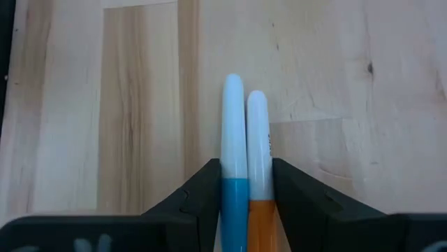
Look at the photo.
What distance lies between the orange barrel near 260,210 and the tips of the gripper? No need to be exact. approx. 1in
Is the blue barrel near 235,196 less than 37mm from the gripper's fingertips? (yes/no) yes
